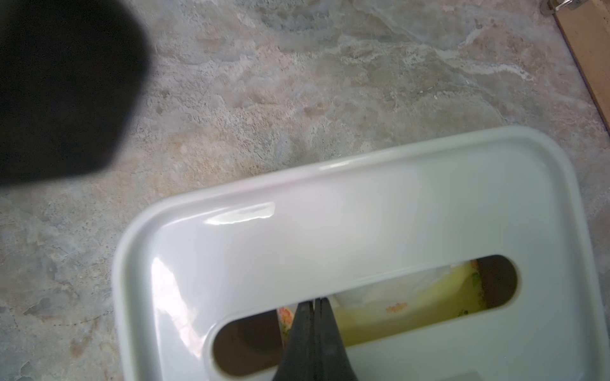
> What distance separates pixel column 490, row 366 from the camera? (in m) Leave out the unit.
0.103
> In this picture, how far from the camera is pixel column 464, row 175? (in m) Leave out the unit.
0.100
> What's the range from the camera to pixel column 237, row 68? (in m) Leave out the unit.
0.164
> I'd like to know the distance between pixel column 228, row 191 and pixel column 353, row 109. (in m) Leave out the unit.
0.123
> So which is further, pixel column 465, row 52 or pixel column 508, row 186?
pixel column 465, row 52
